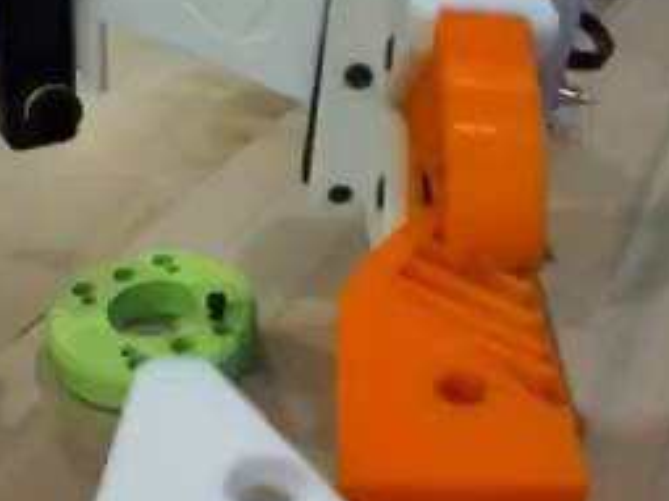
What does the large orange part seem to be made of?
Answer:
It seems to be made of hard plastic.
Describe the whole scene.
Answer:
A light green ring with a big central opening and several small holes rests on a tan surface. A large orange part fills much of the right side, and a white pointed part reaches in from the bottom. White and black pieces of equipment are visible at the top, and the picture is somewhat blurry.
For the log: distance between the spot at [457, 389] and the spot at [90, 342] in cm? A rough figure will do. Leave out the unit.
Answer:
27
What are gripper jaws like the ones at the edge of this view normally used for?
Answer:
They are normally used for grasping and holding objects.
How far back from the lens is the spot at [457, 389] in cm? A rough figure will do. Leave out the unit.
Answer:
16
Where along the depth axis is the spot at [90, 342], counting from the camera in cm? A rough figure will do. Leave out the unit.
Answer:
40
